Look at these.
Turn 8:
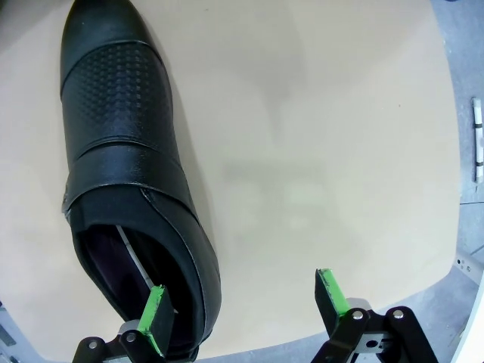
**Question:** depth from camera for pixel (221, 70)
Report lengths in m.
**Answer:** 0.187

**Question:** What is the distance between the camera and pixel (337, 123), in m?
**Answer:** 0.189

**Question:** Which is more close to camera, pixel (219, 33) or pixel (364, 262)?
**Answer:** pixel (219, 33)

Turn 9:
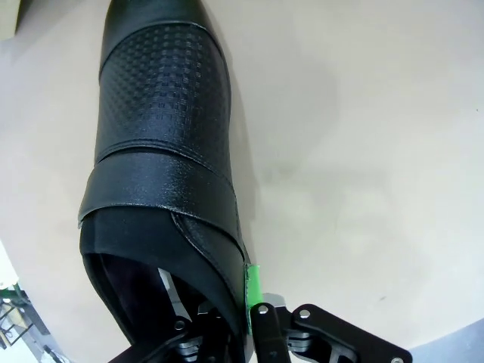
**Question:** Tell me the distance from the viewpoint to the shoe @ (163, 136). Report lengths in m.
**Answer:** 0.099

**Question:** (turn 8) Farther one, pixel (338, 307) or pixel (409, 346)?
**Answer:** pixel (338, 307)

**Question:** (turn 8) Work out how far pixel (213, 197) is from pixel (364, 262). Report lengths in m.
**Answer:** 0.144

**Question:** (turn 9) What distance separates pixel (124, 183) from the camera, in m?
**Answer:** 0.088

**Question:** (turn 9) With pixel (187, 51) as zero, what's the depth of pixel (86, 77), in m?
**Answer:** 0.084

